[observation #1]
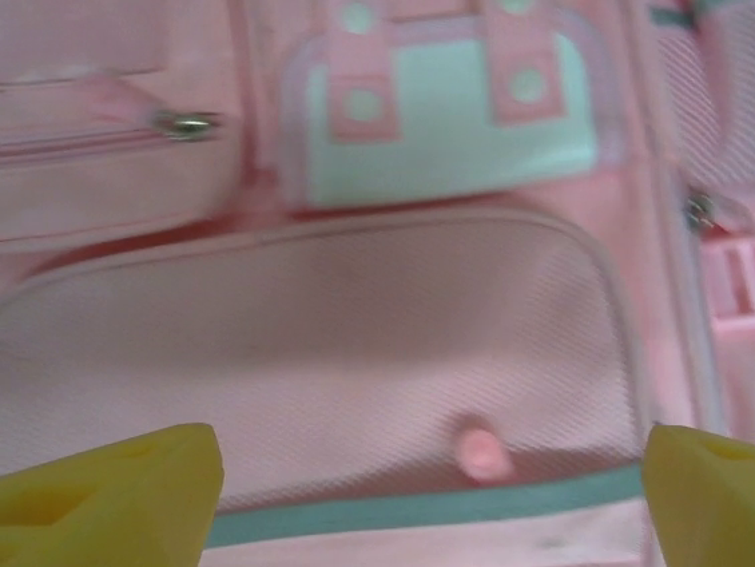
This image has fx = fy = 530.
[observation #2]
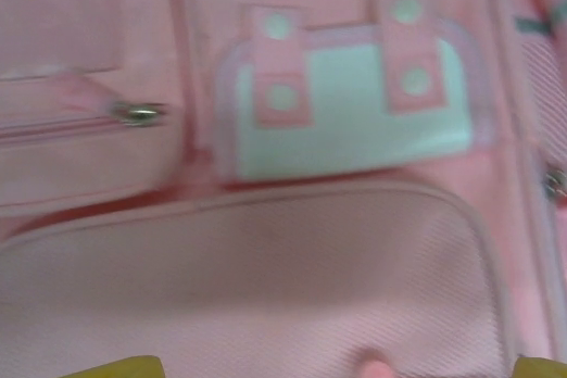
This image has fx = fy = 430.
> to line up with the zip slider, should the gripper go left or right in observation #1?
left
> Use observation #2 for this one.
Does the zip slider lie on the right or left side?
left
